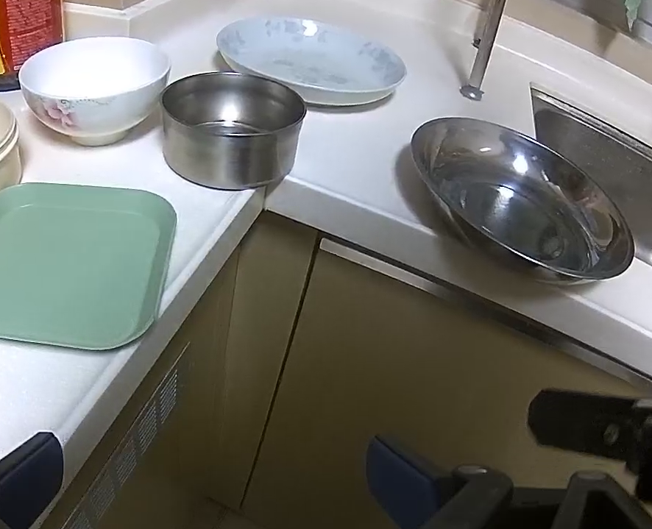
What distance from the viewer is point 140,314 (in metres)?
0.301

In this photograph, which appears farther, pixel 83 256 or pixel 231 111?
pixel 231 111

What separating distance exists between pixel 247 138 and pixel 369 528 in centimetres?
69.1

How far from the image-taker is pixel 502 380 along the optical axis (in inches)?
20.60

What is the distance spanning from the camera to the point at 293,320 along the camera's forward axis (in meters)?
0.575

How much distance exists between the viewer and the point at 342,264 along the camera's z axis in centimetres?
50.7

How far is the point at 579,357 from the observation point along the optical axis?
47.6cm

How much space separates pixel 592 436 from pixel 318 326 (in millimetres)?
425

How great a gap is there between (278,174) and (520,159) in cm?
25.5

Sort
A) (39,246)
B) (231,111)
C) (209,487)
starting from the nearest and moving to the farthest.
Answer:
1. (39,246)
2. (231,111)
3. (209,487)

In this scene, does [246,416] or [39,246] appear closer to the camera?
[39,246]

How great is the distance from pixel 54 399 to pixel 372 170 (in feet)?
1.060

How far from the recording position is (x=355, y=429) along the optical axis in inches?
25.91

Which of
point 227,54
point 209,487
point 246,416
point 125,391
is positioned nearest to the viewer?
point 125,391

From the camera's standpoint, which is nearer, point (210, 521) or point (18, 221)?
point (18, 221)

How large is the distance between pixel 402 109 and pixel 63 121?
355 mm

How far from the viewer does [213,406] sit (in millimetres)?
682

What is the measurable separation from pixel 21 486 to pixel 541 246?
0.439 m

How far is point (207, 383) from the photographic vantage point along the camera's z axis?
0.608 m

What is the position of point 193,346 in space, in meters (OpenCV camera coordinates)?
(-0.123, 0.076, 0.496)

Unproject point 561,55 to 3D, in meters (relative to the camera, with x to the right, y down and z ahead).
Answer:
(0.412, -0.353, 0.829)

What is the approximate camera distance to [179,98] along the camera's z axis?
0.429 m

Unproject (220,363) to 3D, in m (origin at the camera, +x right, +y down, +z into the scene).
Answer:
(-0.123, 0.117, 0.631)
